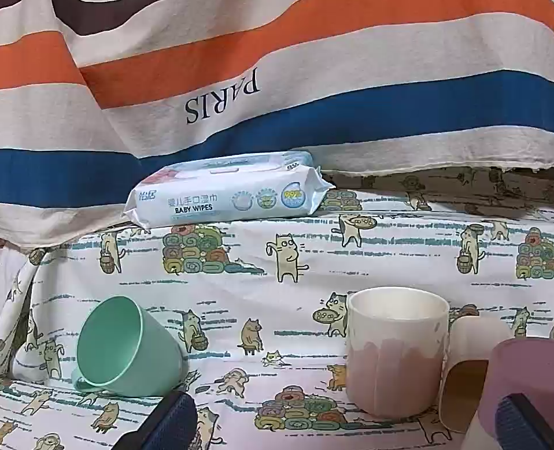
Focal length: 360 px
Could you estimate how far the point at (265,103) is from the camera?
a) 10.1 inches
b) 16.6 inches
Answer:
b
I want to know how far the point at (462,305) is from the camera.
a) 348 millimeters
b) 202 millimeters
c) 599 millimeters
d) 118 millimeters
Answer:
a
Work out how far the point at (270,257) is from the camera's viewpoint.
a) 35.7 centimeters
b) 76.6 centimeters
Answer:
a
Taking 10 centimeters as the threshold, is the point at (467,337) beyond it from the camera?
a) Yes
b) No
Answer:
a
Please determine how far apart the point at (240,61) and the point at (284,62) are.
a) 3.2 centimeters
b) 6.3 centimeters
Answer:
b
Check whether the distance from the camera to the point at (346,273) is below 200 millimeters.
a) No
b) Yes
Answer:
a
